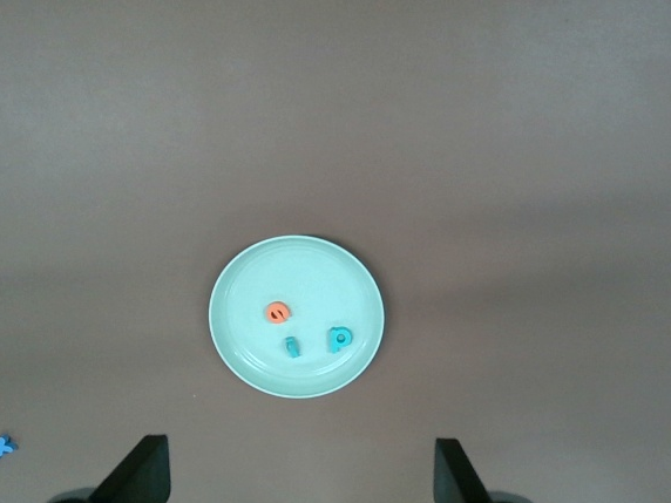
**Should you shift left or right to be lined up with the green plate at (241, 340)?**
left

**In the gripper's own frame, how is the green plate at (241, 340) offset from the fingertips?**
left by 0.098m, down by 0.052m, forward by 0.374m

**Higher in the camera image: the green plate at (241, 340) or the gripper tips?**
the green plate at (241, 340)

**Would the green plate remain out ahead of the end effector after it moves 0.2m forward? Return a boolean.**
true

